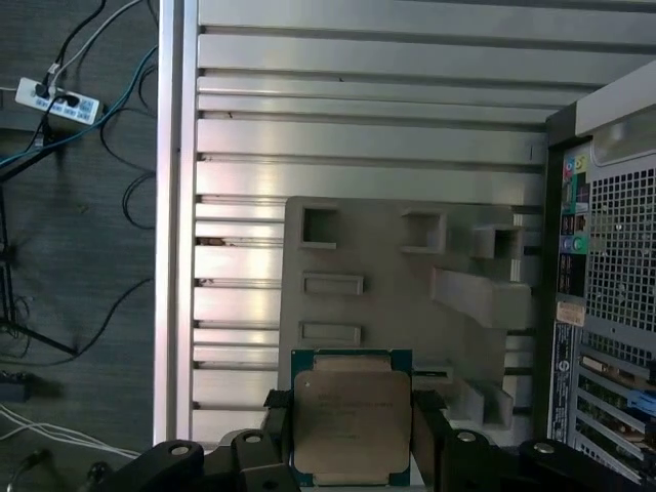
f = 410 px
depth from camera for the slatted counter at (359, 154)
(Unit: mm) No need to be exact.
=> Approximately 383 mm.
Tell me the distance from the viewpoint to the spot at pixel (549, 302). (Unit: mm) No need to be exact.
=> 378 mm from the camera.
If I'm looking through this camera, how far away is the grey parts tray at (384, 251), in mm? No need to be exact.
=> It's 381 mm away.
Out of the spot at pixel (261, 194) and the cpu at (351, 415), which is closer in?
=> The cpu at (351, 415) is nearer.
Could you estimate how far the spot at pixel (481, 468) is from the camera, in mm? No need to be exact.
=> It's 94 mm away.
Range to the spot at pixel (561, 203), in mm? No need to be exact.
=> About 372 mm.
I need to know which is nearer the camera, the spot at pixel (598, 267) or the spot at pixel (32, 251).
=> The closer one is the spot at pixel (598, 267).
